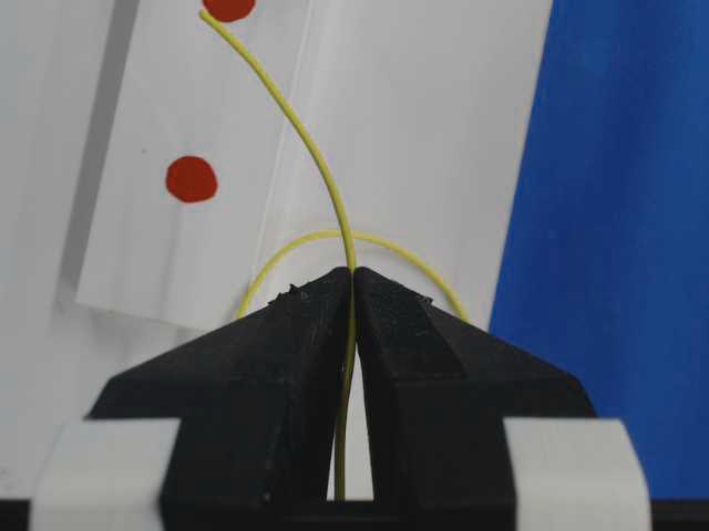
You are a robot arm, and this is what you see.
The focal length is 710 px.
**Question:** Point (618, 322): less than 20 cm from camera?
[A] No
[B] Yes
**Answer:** A

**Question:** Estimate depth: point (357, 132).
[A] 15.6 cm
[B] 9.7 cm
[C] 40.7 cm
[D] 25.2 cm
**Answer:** D

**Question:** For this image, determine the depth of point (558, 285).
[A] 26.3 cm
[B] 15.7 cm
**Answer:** A

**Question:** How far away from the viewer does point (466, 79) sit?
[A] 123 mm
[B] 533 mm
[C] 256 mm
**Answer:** C

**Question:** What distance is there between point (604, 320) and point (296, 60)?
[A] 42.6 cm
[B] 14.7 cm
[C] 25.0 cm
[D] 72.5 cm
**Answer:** B

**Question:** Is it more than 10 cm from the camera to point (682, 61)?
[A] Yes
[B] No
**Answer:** A

